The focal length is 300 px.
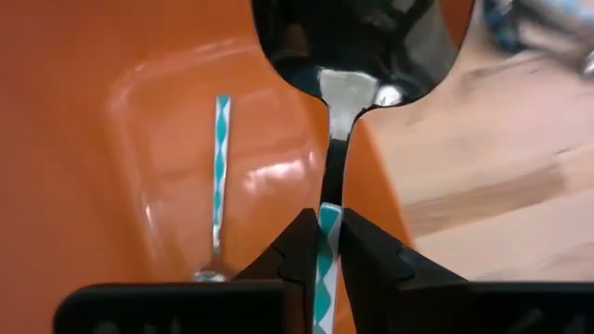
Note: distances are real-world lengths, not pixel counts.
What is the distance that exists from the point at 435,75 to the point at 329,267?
2.85 inches

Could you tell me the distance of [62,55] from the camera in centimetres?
18.6

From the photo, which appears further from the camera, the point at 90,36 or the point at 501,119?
the point at 501,119

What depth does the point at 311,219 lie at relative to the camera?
95mm

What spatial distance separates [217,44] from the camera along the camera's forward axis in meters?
0.245

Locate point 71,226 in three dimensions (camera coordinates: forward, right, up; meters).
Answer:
(0.165, -0.127, -0.032)

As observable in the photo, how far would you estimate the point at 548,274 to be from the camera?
258 millimetres

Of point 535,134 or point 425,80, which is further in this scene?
point 535,134

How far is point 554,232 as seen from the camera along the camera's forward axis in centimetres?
26.4

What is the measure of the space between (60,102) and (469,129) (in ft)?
1.033

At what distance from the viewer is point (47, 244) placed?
148 millimetres

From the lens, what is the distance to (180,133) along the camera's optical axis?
239mm

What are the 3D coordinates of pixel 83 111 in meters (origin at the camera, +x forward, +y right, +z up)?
(0.208, -0.151, 0.041)

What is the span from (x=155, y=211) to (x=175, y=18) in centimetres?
14.1

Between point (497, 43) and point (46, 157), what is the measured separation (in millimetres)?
360

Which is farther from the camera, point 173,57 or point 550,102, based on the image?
point 550,102

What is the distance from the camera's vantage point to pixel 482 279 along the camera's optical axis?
0.251 m

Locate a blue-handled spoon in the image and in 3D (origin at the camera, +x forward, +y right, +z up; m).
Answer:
(357, 56), at (0.098, 0.019, 0.037)
